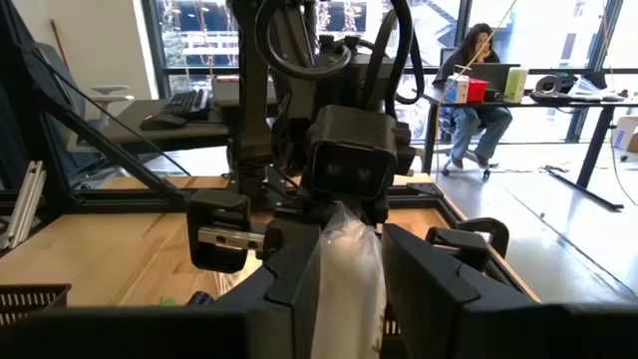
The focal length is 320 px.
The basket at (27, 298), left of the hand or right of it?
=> Left
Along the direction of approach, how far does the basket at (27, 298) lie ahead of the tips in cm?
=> 19.0cm
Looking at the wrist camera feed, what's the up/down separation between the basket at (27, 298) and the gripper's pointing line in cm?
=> 19.2cm down
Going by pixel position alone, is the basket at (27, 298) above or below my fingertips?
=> Below
